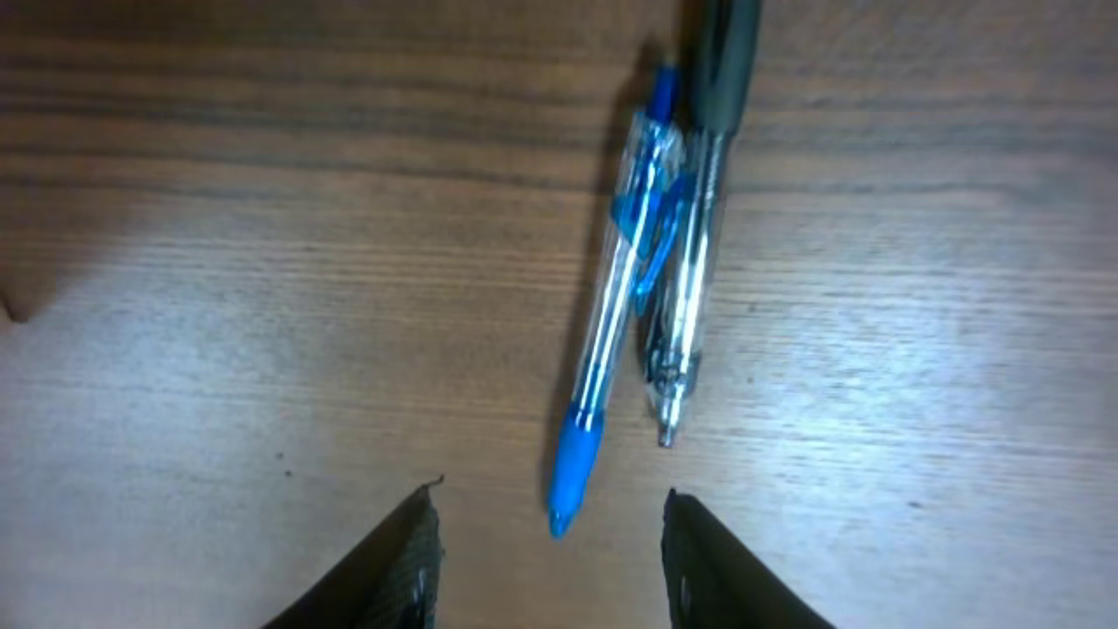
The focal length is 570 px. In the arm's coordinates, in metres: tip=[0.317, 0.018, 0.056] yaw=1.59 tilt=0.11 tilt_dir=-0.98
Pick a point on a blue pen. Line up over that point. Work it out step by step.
Blue pen: at (650, 193)
Where the gripper would land: (579, 323)
Gap right in the image: about 0.016 m
Gap up in the image: about 0.040 m
Image right, in the arm's axes = (cos(yaw), sin(yaw)) = (cos(1.59), sin(1.59)) = (-0.019, 1.000)
Image up, in the arm's axes = (-sin(yaw), cos(yaw)) = (-1.000, -0.019)
Move = gap right * image right + gap up * image up = 0.016 * (-0.019, 1.000) + 0.040 * (-1.000, -0.019) = (-0.040, 0.015) m
New position = tip + move = (0.317, 0.018) + (-0.040, 0.015) = (0.277, 0.033) m
Distance to move = sqrt((-0.040)^2 + 0.015^2) = 0.043 m
Lined up before moving (within 0.02 m)? 0.043 >= 0.02, so no
